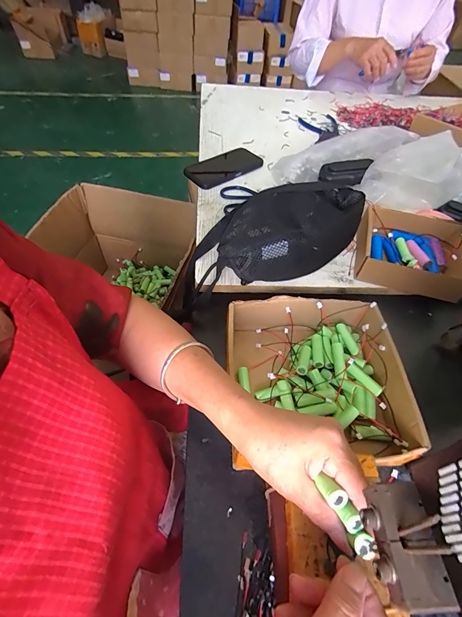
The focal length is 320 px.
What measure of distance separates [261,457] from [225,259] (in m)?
0.29

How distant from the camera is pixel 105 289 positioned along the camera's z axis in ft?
1.06

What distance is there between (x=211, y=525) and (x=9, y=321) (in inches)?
11.01

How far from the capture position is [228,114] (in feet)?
2.91

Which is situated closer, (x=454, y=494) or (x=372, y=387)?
(x=454, y=494)

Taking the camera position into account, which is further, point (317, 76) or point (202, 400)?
point (317, 76)

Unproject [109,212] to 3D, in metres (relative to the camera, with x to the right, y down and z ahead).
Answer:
(-0.285, -0.225, 0.757)

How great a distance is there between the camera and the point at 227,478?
0.36 m

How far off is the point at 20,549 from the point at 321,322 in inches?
15.63

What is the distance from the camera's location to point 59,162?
2228mm

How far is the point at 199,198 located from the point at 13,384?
1.689 ft

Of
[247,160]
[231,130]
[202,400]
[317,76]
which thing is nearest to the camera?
[202,400]

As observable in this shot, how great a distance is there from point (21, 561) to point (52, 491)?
35 mm

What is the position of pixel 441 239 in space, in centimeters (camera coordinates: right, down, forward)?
(35.5, -11.6, 54.3)

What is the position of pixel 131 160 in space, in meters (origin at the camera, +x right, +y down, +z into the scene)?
(-0.735, -1.094, 2.384)

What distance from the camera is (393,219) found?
562mm

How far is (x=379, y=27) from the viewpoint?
3.732 feet

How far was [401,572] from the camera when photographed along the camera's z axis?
0.538 ft

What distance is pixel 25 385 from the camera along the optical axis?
0.652 ft

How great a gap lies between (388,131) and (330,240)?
42.3 centimetres

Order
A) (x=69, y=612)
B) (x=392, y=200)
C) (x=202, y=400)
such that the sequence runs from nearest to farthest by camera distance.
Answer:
(x=69, y=612) → (x=202, y=400) → (x=392, y=200)

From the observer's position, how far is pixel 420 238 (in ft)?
1.83

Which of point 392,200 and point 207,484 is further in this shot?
point 392,200
